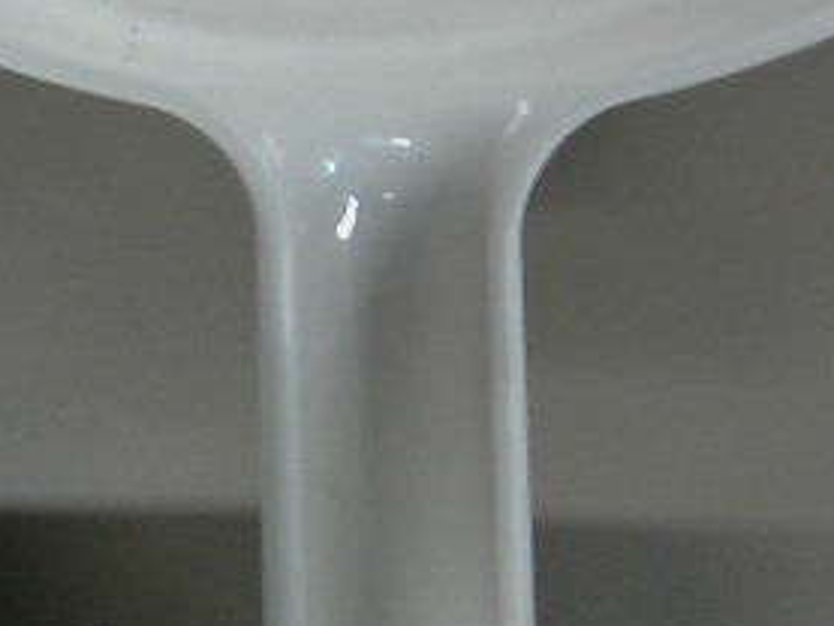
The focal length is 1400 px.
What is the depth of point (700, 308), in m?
0.24
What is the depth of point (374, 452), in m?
0.16
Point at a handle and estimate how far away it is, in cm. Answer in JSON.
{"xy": [389, 224], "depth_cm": 16.1}
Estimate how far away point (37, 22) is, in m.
0.19
